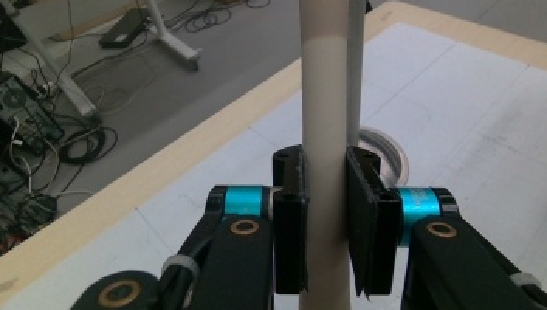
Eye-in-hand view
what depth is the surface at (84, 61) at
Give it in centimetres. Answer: 207.3
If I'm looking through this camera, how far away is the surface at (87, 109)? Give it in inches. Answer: 64.2
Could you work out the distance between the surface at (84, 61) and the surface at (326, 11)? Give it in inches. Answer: 92.5
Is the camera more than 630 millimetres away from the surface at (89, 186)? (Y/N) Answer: Y.
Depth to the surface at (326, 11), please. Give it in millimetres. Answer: 89
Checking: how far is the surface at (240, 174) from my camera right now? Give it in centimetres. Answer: 47.2
